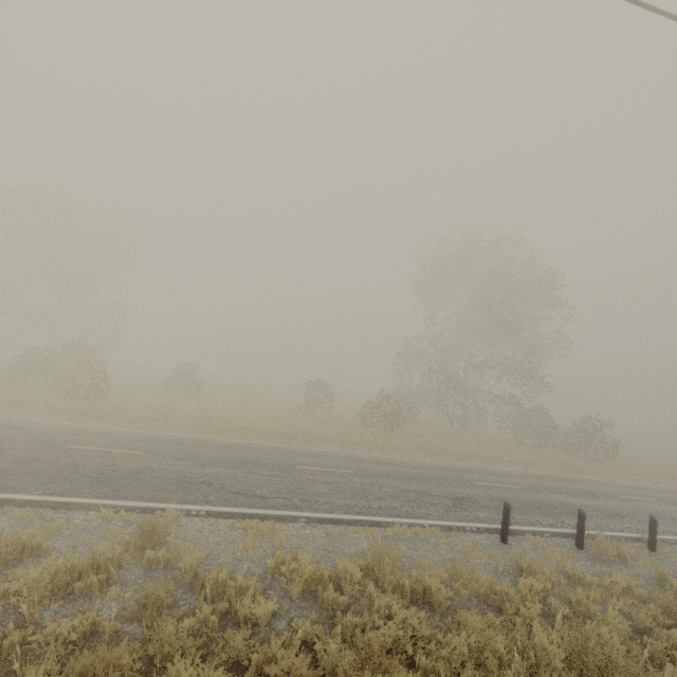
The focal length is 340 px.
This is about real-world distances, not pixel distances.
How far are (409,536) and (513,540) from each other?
10.5 ft

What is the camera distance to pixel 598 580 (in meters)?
8.02

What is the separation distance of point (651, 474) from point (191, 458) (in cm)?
2953

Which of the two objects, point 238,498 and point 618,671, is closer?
point 618,671

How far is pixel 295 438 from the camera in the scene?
1861 cm

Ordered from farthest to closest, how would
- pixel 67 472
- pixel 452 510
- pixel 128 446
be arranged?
pixel 128 446
pixel 452 510
pixel 67 472

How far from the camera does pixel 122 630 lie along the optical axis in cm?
471

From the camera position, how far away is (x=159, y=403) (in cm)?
2100

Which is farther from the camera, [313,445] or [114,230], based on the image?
[114,230]

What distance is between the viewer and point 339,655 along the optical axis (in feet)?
15.2

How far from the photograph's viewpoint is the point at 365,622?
5414 millimetres

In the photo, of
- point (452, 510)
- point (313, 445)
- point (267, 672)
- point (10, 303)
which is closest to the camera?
point (267, 672)

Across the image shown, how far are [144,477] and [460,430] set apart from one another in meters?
26.4

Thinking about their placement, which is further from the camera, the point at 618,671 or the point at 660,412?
the point at 660,412

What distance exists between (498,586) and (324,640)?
3.63 m

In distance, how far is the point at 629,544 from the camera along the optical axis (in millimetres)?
10172

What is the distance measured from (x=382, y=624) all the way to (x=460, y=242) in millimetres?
31251

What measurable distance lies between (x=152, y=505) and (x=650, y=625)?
1053cm

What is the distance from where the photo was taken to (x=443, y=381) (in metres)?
26.8

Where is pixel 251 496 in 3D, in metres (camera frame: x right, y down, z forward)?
(-2.39, 4.34, 9.29)

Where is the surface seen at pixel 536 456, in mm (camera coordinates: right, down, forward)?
(14099, 8384, 24062)

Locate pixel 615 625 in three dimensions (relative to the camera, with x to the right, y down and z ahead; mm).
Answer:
(4676, 4855, 5723)
